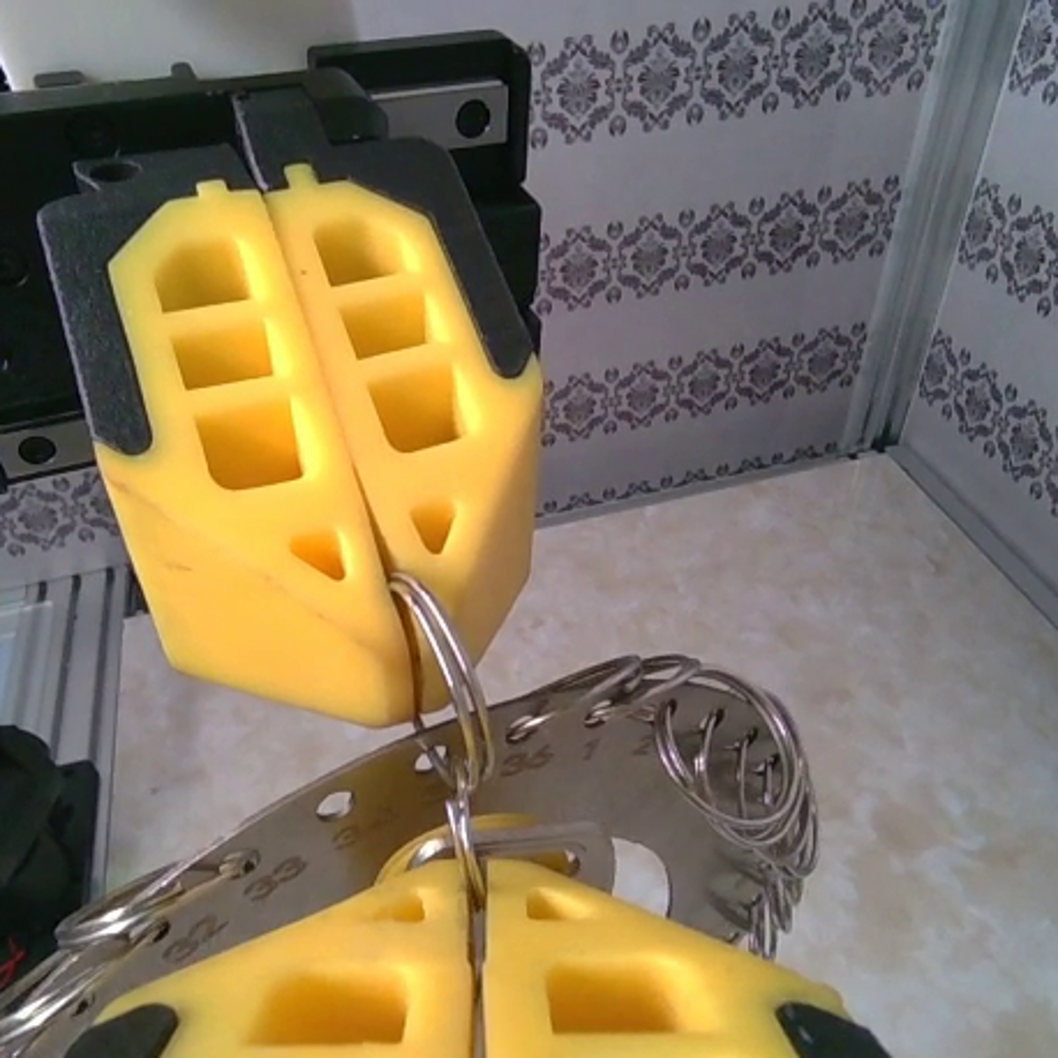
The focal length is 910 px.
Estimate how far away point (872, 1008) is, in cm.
49.7
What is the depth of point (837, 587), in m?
0.733
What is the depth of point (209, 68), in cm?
14.0
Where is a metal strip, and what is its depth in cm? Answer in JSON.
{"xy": [975, 47], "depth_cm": 66.7}
